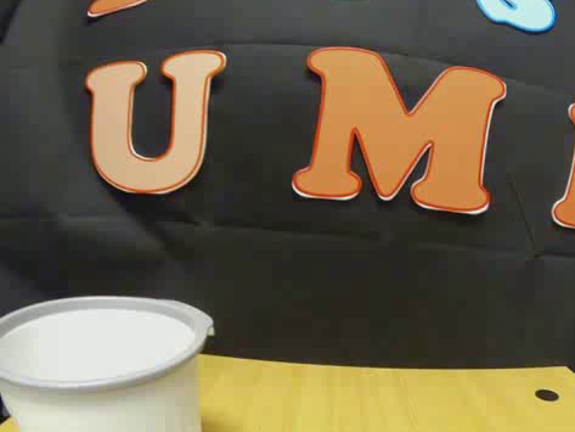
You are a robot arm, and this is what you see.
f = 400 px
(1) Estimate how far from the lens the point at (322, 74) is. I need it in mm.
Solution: 654 mm
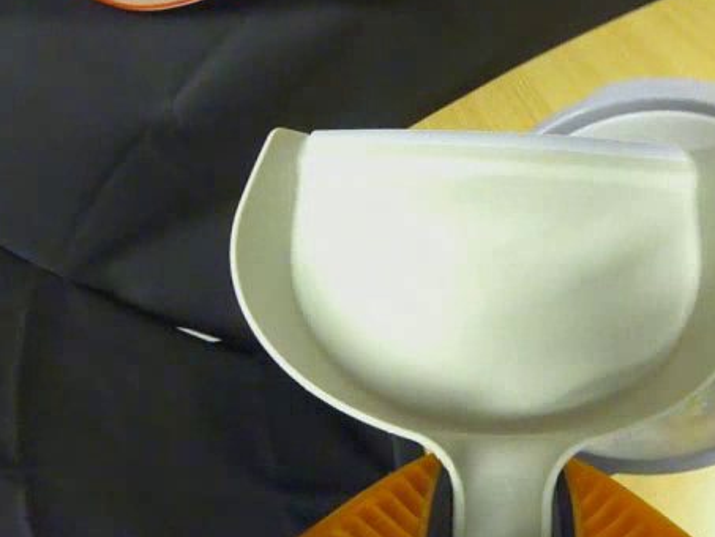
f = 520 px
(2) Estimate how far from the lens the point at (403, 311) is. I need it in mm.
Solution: 163 mm
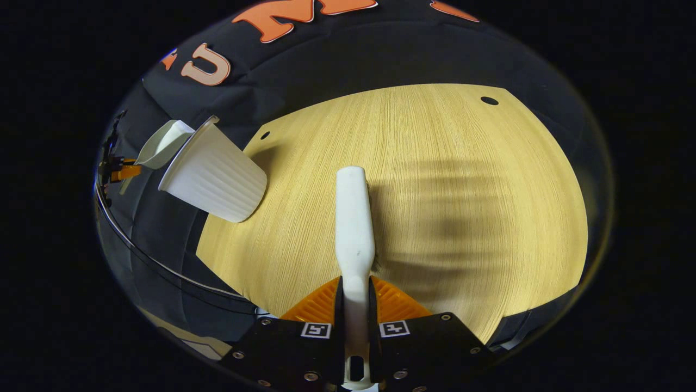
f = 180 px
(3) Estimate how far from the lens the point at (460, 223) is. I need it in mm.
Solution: 182 mm
